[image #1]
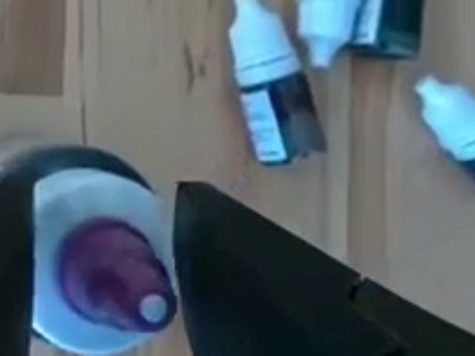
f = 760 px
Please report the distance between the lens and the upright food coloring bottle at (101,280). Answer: 10.5cm.
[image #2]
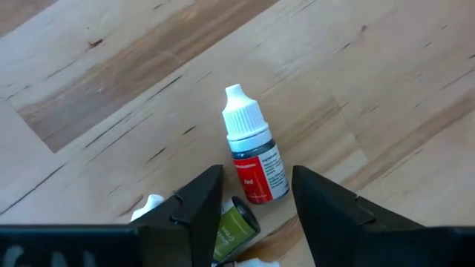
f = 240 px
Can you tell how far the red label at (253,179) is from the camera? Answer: 9.3cm.
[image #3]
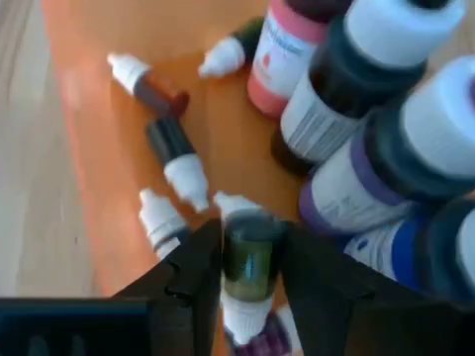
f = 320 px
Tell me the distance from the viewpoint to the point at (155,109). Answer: 16.0cm.
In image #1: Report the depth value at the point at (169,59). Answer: 21.2cm.
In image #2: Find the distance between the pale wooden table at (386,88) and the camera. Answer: 11.5cm.
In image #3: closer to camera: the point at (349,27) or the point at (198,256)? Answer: The point at (198,256).
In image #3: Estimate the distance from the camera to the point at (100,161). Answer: 15.9cm.
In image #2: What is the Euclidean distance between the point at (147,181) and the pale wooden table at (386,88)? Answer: 11.9cm.
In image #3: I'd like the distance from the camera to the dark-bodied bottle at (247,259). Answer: 9.3cm.
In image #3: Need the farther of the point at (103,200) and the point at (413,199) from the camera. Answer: The point at (103,200).
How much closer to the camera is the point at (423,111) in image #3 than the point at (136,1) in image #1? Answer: 12.5cm.
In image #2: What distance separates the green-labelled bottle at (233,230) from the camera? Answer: 10.0cm.
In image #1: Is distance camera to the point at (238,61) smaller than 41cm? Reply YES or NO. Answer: YES.
